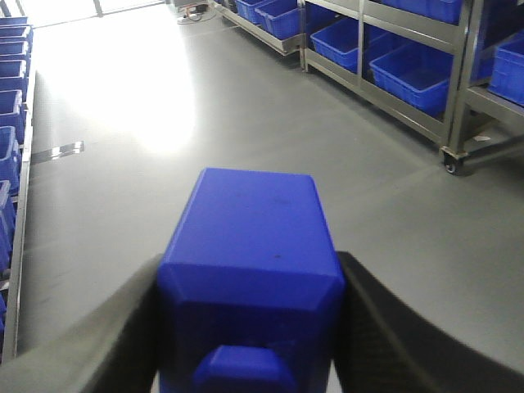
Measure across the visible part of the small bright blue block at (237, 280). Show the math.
Actual span ≈ 4.4 cm
Edge pixels: (157, 280), (344, 280)
Span in pixels = 344 - 157 = 187 px
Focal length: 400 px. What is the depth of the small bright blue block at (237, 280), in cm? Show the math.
Depth = focal length * actual span / span in pixels = 400 * 4.4 / 187 = 9.4 cm
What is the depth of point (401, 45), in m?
2.202
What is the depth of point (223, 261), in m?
0.097
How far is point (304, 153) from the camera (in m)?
1.975
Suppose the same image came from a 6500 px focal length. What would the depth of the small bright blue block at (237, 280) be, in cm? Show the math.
Depth = focal length * actual span / span in pixels = 6500 * 4.4 / 187 = 152.9 cm
